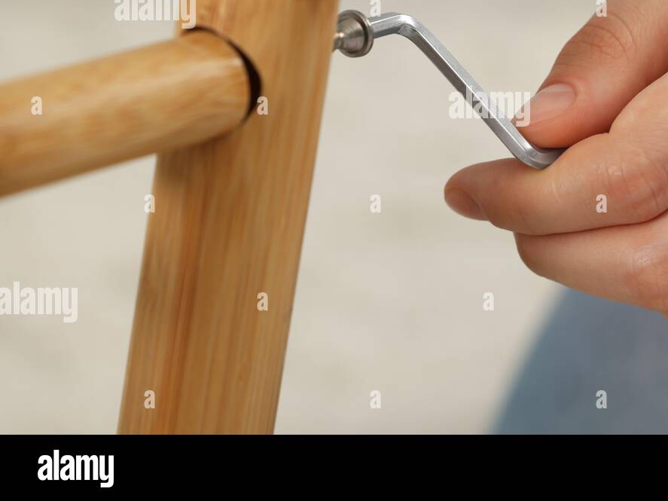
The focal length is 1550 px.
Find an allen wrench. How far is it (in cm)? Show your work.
Pixel: (450, 68)
Endpoints: (346, 10), (556, 159)
Apparent size = √((556 − 346)² + (159 − 10)²) = 257 px
Real size ≈ 5.3 cm
Distance = focal length × real size / apparent size = 1550 × 5.3 / 257 = 32.0 cm
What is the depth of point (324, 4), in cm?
28.8
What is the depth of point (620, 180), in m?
0.335
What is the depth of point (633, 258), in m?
0.346
